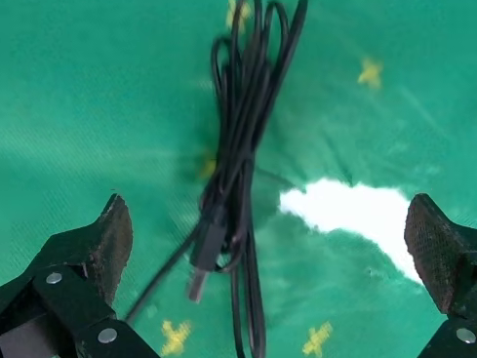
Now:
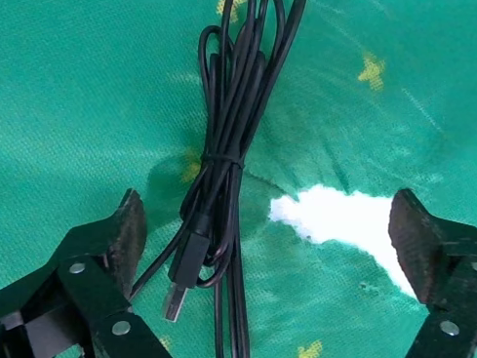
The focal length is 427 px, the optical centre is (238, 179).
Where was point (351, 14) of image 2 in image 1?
[349, 21]
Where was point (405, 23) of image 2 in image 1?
[399, 28]
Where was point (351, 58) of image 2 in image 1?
[351, 60]
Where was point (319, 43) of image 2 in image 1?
[320, 48]
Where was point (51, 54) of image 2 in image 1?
[81, 65]
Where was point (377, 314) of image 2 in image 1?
[382, 297]
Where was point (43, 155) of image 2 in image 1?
[75, 155]
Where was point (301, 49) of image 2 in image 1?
[305, 54]
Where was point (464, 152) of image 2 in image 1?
[460, 145]
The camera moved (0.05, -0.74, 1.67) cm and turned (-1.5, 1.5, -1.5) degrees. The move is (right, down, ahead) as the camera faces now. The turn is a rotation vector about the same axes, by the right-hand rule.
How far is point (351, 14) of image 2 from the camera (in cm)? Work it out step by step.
Match in image 1: (349, 21)
Lens distortion: small
With the camera's turn undone = (349, 21) rotated by (1.5, -1.5, 1.5) degrees = (342, 12)
Parallax in x = 342 - 351 = -9 px, too small to triangulate
Depth ~ 18.1 cm
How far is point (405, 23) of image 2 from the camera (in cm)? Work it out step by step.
Match in image 1: (399, 28)
Lens distortion: small
With the camera's turn undone = (399, 28) rotated by (1.5, -1.5, 1.5) degrees = (392, 21)
Parallax in x = 392 - 405 = -13 px
Pixels from centre = 392 - 238 = 154 px
Depth = (focal length * move right - pixels from centre * move ahead) / parallax = (427 * 0.05 - 154 * 1.67) / (-13) = (21.35 - 257.18) / (-13) = -235.83 / (-13) = 18.1 cm
